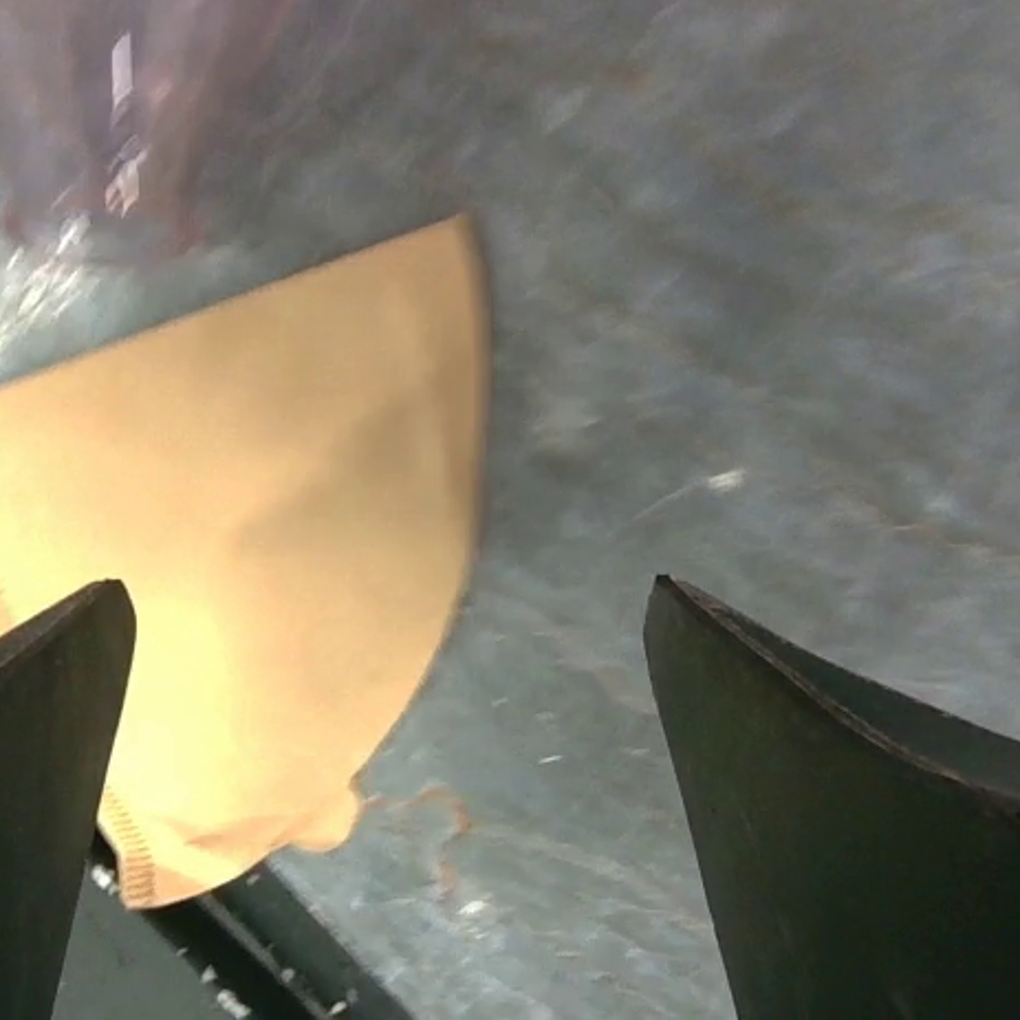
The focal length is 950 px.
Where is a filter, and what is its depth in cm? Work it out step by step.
Position in the image: (239, 514)
Edges: (172, 322), (357, 819)
Apparent size = √((357 - 172)² + (819 - 322)²) = 530 px
Actual size ≈ 10.8 cm
Depth = focal length × actual size / apparent size = 950 × 10.8 / 530 = 19.4 cm
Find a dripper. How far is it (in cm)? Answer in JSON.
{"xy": [111, 117], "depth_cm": 16.6}
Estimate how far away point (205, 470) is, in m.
0.180
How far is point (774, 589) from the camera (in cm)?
18.4
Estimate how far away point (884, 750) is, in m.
0.082
